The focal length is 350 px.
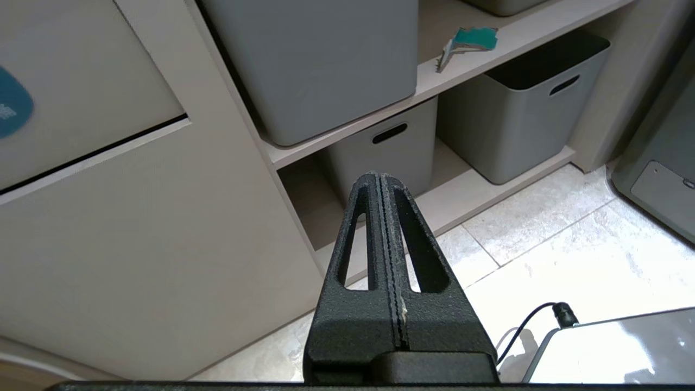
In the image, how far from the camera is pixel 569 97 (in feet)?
2.479

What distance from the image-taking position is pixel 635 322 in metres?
0.469

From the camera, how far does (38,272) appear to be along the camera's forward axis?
0.435 meters

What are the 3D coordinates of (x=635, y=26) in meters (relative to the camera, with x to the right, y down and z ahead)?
(0.551, -0.333, 0.671)

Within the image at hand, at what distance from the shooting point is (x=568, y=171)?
0.963 meters

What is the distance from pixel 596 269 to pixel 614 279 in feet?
0.118

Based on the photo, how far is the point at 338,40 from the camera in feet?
1.366

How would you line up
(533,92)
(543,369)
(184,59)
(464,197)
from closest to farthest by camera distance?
(184,59) → (543,369) → (533,92) → (464,197)

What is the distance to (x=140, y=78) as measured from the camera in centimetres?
34.6

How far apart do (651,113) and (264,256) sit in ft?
2.721

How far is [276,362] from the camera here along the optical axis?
79.9 cm

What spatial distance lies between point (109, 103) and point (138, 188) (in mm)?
104

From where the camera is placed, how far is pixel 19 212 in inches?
14.81

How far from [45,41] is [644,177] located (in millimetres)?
1055

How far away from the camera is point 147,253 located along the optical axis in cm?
49.0

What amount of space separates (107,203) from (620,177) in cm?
105.1

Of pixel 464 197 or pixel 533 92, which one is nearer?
pixel 533 92

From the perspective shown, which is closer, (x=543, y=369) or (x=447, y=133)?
(x=543, y=369)

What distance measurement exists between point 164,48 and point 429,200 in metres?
0.737

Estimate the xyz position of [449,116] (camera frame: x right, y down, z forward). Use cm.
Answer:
(27.1, -22.4, 94.3)

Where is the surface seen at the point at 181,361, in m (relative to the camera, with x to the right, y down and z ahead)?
(-0.347, 0.338, 0.732)

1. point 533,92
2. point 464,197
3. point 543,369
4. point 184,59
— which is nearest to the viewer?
point 184,59
